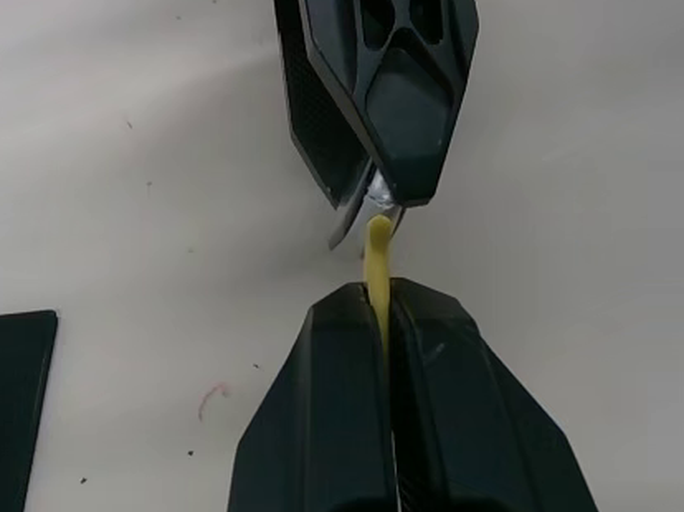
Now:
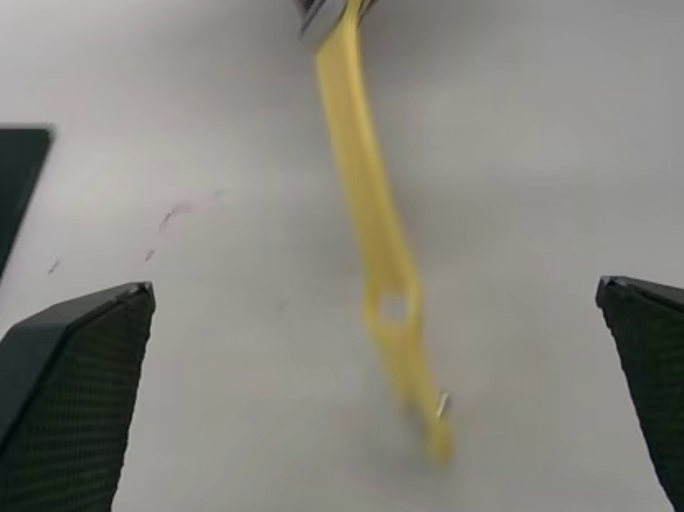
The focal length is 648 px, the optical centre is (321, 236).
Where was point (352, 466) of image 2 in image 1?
out of view
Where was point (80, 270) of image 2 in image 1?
[114, 480]
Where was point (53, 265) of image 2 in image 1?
[83, 477]
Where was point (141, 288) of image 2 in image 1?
on the gripper
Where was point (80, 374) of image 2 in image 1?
on the gripper
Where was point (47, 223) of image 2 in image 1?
[67, 426]
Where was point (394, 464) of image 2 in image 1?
out of view
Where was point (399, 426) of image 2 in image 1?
out of view
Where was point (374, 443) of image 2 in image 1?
out of view
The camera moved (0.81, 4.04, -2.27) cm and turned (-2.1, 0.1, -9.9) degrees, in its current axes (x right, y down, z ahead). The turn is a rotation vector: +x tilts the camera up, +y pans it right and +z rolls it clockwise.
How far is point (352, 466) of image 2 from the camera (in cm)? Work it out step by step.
Match in image 1: out of view, so can't triangulate
Depth by eye: about 15.2 cm
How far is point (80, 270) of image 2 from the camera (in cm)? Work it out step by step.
Match in image 1: (114, 480)
Lens distortion: small
Without the rotation = (114, 480) rotated by (2.1, -0.1, 9.9) degrees = (79, 415)
Parallax in y = 415 - 270 = 145 px
Pixels from centre = 415 - 236 = 179 px
Depth = (focal length * move down - pixels from centre * move ahead) / parallax = (648 * 4.04 - 179 * (-2.27)) / 145 = (2617.92 - (-406.33)) / 145 = 3024.25 / 145 = 20.9 cm
